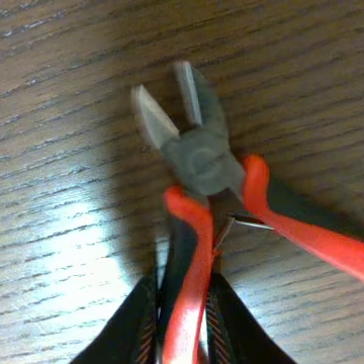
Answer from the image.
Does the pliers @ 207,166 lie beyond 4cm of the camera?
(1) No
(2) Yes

(2) Yes

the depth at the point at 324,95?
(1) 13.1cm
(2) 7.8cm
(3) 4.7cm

(2) 7.8cm

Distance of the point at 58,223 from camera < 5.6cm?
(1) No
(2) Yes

(1) No

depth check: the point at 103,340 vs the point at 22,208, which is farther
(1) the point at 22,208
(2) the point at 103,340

(1) the point at 22,208

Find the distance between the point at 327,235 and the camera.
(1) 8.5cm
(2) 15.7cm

(1) 8.5cm

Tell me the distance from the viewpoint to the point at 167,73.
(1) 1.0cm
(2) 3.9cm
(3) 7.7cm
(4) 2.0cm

(3) 7.7cm

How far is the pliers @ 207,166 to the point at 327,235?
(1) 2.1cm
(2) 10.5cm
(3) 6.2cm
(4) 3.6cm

(4) 3.6cm

